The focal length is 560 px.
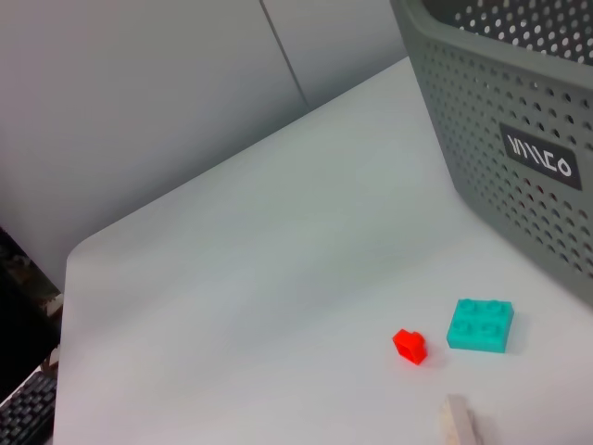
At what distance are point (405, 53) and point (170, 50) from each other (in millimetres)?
299

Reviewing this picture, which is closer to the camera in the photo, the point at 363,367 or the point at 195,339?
the point at 363,367

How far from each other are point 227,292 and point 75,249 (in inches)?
11.16

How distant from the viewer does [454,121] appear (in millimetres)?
350

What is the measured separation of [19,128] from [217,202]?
8.97 inches

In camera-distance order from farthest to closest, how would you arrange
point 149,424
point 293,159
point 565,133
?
point 293,159 → point 149,424 → point 565,133

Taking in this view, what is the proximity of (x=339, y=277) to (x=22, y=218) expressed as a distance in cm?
42.5

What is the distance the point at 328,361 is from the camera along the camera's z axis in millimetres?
369

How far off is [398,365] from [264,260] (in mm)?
181

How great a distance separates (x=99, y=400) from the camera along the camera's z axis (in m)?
0.436

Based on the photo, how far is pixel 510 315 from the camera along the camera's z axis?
0.331m

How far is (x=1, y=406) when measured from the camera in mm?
805

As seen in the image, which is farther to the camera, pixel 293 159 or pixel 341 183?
pixel 293 159

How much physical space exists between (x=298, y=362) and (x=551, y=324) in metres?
0.159

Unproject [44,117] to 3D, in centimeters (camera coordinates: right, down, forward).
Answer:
(-28.2, -11.8, 61.8)

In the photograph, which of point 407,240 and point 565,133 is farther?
point 407,240

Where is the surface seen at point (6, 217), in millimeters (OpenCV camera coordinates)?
(-340, -9, 653)

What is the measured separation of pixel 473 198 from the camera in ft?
1.288

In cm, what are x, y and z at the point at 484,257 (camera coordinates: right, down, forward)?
(12.3, 2.2, 38.2)

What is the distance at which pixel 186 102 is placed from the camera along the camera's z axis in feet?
2.178

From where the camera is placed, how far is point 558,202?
27.9cm

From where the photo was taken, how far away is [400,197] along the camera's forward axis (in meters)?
0.477

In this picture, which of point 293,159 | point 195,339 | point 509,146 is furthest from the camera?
point 293,159
